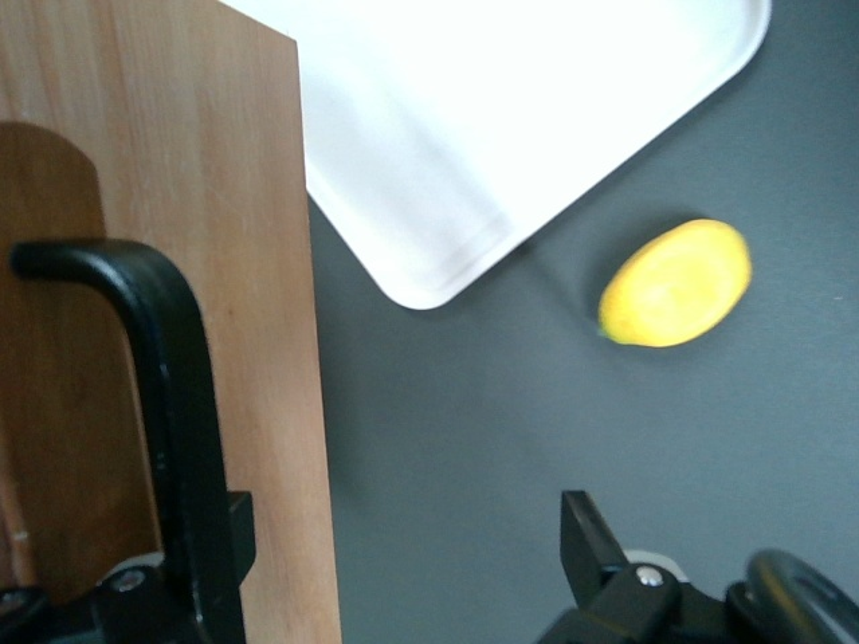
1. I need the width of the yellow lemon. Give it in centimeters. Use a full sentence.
Width-wise, the yellow lemon comes in at 5.7 centimetres.
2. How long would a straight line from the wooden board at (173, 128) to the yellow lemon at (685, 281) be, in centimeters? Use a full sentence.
The yellow lemon at (685, 281) lies at a distance from the wooden board at (173, 128) of about 24.5 centimetres.
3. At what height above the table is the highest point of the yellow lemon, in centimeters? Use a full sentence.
Measured up from the table, the highest point of the yellow lemon is at 3.9 centimetres.
